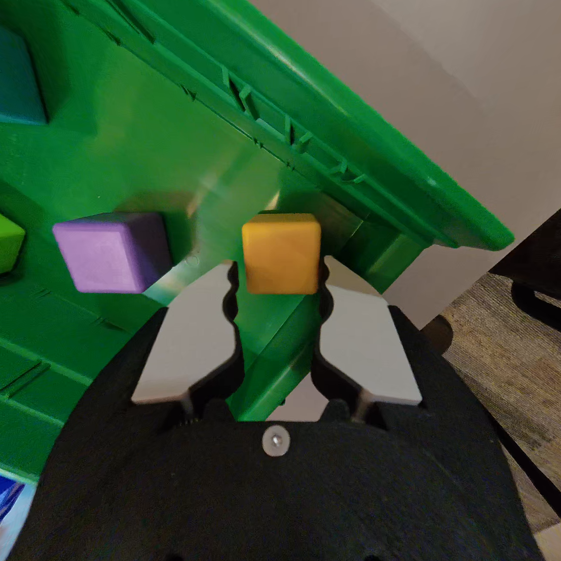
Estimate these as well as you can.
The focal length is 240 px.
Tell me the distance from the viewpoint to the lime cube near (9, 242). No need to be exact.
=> I'd say 0.17 meters.
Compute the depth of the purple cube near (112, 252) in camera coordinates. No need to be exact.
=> It's roughly 0.13 meters from the lens.
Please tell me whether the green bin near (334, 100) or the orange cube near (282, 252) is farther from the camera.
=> Looks like the orange cube.
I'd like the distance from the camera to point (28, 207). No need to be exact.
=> It's about 0.17 meters away.
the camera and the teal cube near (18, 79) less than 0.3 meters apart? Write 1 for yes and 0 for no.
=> 1
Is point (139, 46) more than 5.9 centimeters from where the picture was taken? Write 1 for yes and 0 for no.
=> 1
